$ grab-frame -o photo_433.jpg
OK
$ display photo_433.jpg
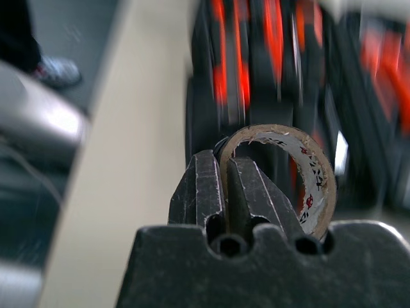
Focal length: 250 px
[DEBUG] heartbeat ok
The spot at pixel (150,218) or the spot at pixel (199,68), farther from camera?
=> the spot at pixel (199,68)
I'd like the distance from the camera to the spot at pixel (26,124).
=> approx. 35.9 centimeters
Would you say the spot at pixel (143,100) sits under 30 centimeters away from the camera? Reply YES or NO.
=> YES
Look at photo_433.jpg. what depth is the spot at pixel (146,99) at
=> approx. 21.3 centimeters
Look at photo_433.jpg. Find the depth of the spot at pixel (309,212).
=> approx. 10.7 centimeters
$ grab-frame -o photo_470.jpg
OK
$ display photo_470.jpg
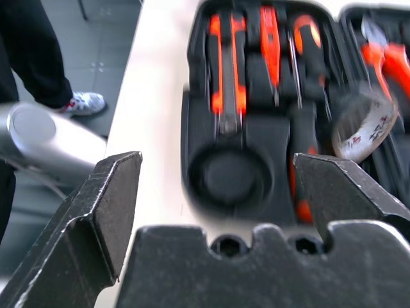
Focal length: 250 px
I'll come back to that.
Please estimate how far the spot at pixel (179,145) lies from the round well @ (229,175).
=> approx. 4.7 centimeters
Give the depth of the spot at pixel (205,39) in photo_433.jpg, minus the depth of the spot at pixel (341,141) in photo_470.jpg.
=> 4.3 centimeters
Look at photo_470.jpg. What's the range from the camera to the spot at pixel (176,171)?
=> approx. 19.0 centimeters
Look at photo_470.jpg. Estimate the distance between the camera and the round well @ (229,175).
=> approx. 18.2 centimeters
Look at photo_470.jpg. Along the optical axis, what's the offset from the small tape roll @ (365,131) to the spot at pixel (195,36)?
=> approx. 6.1 centimeters
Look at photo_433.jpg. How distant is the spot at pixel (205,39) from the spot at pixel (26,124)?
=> approx. 28.9 centimeters
